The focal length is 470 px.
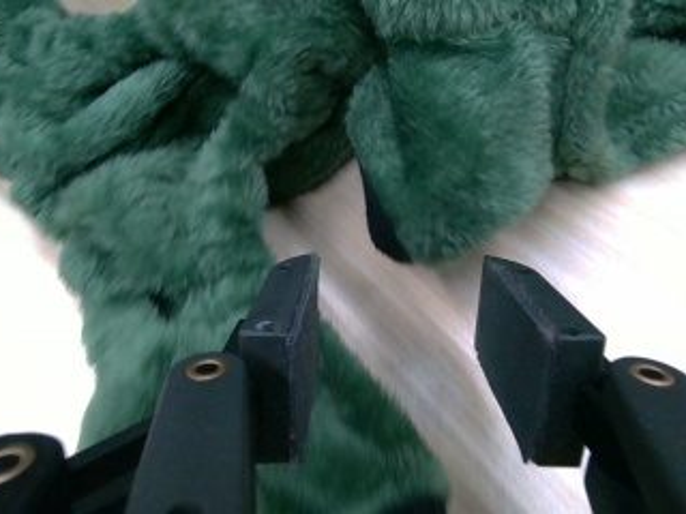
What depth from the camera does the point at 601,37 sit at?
0.115 m

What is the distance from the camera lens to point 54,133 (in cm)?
13.5

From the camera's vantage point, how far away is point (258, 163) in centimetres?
12.4

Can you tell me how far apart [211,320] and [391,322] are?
0.158 ft

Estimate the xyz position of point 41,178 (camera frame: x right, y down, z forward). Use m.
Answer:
(-0.087, -0.023, 0.135)

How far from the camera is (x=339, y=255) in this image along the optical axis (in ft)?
0.461

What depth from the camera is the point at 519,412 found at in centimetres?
7.2

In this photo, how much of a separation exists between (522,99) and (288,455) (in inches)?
3.60

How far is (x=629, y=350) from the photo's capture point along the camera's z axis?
0.118 metres

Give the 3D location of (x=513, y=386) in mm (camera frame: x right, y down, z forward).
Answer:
(28, 21, 75)

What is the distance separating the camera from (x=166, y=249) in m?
0.121

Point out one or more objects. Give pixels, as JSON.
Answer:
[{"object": "cloth", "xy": [446, 140]}]

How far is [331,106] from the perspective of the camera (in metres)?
0.134

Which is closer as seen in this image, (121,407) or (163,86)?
(121,407)

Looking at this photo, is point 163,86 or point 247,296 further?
point 163,86

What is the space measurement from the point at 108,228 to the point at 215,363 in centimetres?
7.5

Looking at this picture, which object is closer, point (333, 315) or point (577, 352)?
point (577, 352)

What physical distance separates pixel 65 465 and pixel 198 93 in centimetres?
11.3
